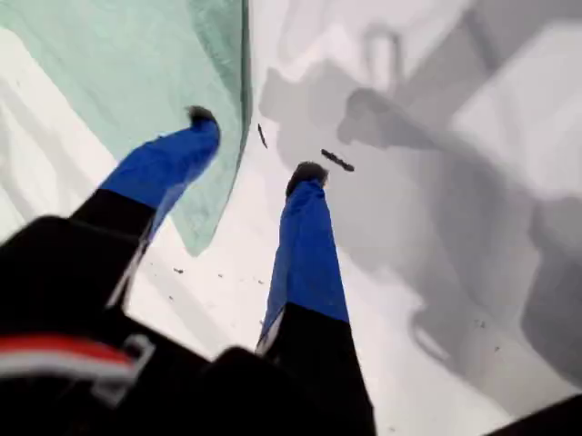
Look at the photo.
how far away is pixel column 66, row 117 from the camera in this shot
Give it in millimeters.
About 351 millimeters.
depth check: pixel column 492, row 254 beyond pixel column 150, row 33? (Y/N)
N.
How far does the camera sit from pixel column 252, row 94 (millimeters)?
About 215 millimeters.
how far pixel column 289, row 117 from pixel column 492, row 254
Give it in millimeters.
About 104 millimeters.
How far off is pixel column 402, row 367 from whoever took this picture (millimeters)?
About 221 millimeters.
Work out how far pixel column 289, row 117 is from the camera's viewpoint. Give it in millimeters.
About 206 millimeters.
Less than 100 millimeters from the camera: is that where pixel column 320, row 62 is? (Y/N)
N.
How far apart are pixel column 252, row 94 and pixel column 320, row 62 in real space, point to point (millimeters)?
About 44 millimeters.
